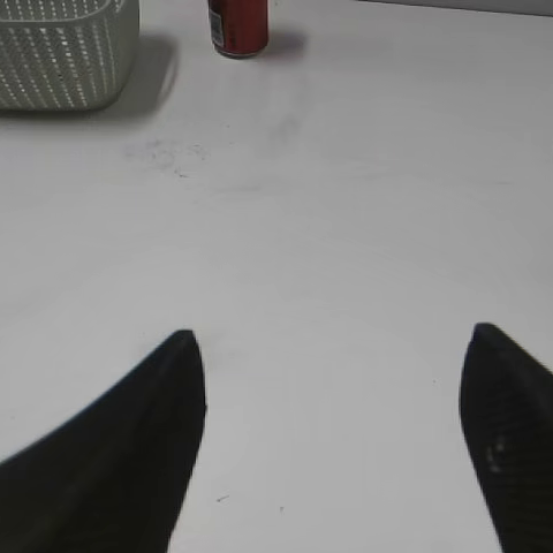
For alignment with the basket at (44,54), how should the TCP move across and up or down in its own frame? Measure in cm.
left: 17.1 / up: 4.1
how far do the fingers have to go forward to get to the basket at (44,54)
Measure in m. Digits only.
0.269
